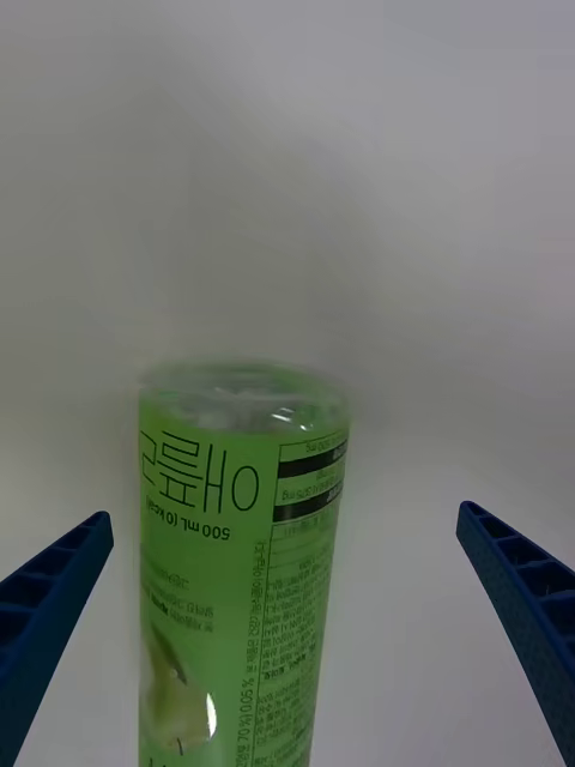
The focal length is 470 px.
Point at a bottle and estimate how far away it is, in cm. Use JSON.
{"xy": [240, 494], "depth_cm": 11.7}
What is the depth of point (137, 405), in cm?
18.1
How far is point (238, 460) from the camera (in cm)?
11.5
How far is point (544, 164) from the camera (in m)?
0.15
